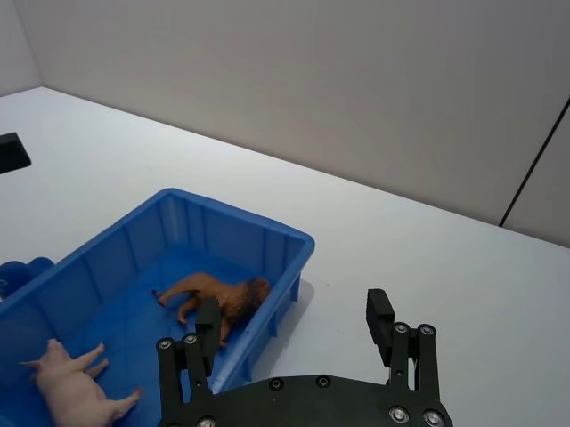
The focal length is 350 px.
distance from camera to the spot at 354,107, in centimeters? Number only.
49.9
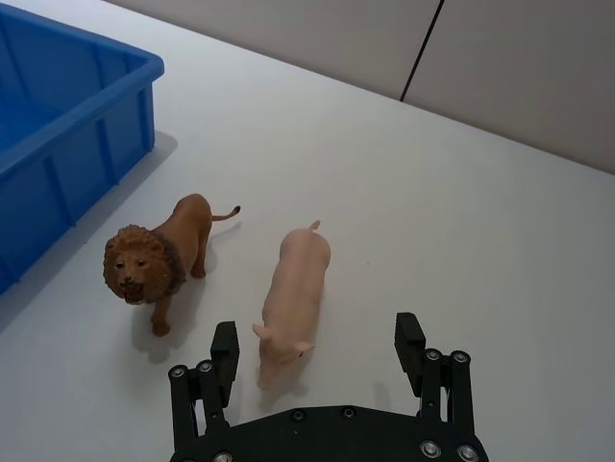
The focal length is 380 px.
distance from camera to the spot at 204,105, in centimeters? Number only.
37.6
